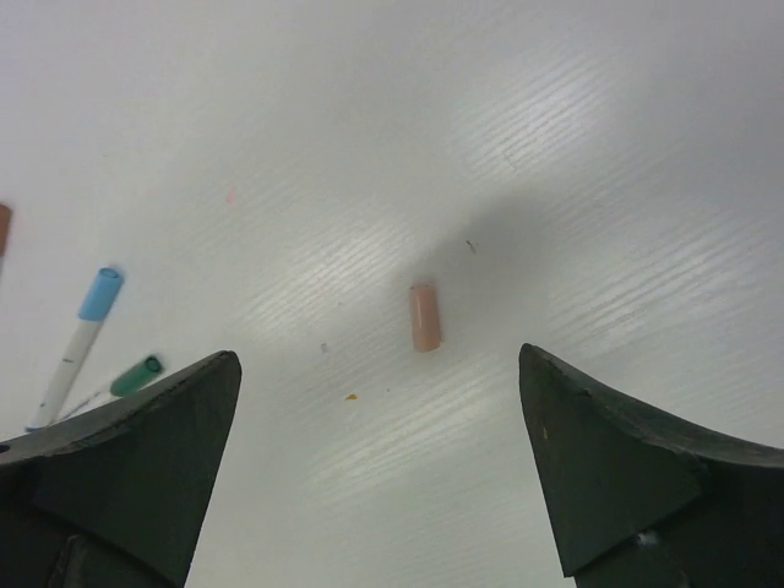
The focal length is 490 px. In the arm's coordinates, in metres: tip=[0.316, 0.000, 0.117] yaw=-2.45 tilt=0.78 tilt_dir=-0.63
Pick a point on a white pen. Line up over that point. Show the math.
White pen: pixel (104, 288)
Where the gripper would land: (425, 315)
Gap right in the image ≈ -0.179 m
Gap up in the image ≈ 0.011 m
Image right, in the arm's axes = (cos(yaw), sin(yaw)) = (cos(-2.45), sin(-2.45)) = (-0.770, -0.638)
Image up, in the arm's axes = (-sin(yaw), cos(yaw)) = (0.638, -0.770)
Move = gap right × image right + gap up × image up = -0.179 × (-0.770, -0.638) + 0.011 × (0.638, -0.770) = (0.145, 0.106) m
Goal = tip + move = (0.316, 0.000) + (0.145, 0.106) = (0.461, 0.106) m
Length of the move = √(0.145² + 0.106²) = 0.180 m
Already lined up (within 0.02 m)? 0.180 ≥ 0.02, so no
